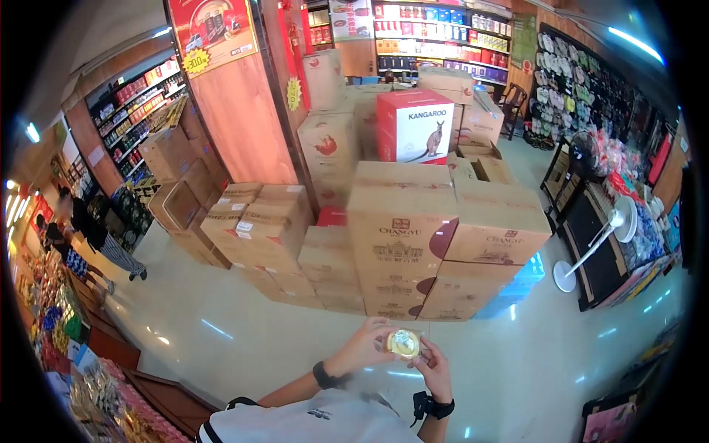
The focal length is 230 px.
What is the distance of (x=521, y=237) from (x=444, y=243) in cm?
30.3

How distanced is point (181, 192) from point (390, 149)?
1.61 metres

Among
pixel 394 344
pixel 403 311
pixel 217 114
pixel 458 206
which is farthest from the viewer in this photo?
pixel 403 311

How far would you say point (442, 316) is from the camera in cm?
130.5

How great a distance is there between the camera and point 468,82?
945 mm

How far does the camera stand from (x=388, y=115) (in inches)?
31.05

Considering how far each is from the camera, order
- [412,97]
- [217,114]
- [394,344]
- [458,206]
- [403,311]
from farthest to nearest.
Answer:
[403,311]
[217,114]
[412,97]
[458,206]
[394,344]

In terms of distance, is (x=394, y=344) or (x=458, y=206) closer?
(x=394, y=344)

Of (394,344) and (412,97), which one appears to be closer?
(394,344)

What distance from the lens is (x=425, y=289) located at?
3.422ft

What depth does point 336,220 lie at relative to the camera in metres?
1.36

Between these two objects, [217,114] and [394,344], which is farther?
[217,114]

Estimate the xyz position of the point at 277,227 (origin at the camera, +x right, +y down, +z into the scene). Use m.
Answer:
(-0.321, 0.048, 0.937)

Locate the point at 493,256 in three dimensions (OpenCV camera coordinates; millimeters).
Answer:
(553, 156, 752)

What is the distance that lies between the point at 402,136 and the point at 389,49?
12.282 feet

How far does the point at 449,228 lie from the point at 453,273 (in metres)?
0.32

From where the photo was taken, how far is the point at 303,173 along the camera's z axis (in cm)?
111.3

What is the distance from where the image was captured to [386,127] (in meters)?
0.83

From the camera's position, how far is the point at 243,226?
94.2 cm

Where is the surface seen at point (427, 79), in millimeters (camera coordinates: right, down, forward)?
(393, -720, 982)

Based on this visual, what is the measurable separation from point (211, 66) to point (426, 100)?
912 mm

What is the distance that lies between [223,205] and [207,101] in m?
0.55

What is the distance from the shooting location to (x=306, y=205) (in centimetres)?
118.3
